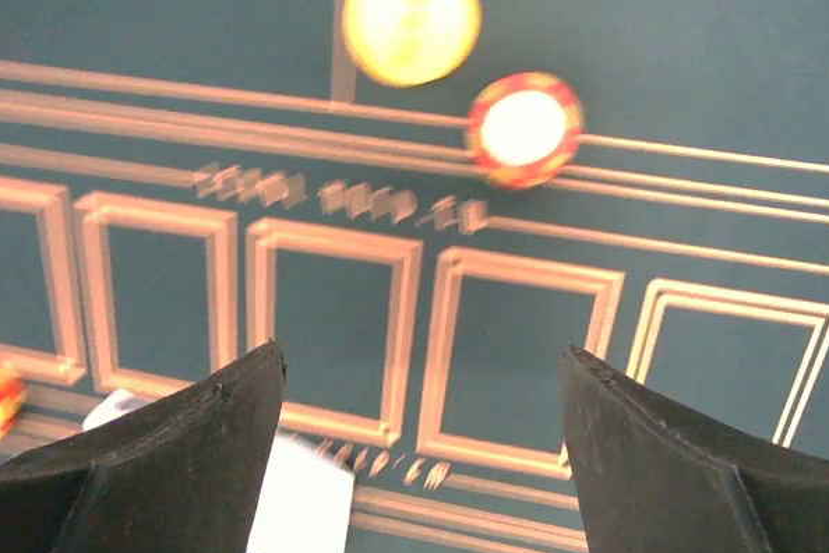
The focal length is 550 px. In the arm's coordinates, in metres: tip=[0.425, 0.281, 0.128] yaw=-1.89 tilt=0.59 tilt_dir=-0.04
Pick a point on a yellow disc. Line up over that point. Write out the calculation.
Yellow disc: at (412, 13)
Going straight down, the gripper lands at: (462, 261)
Error right in the image ≈ -0.022 m
Error up in the image ≈ 0.102 m
Image right, in the arm's axes = (cos(yaw), sin(yaw)) = (cos(-1.89), sin(-1.89)) = (-0.314, -0.949)
Image up, in the arm's axes = (-sin(yaw), cos(yaw)) = (0.949, -0.314)
Move = error right · image right + error up · image up = -0.022 · (-0.314, -0.949) + 0.102 · (0.949, -0.314) = (0.104, -0.011) m
Target = tip + move = (0.425, 0.281) + (0.104, -0.011) = (0.529, 0.270) m
Distance to move = √(0.104² + (-0.011)²) = 0.105 m
Lined up before the move (within 0.02 m)? 0.105 ≥ 0.02, so no
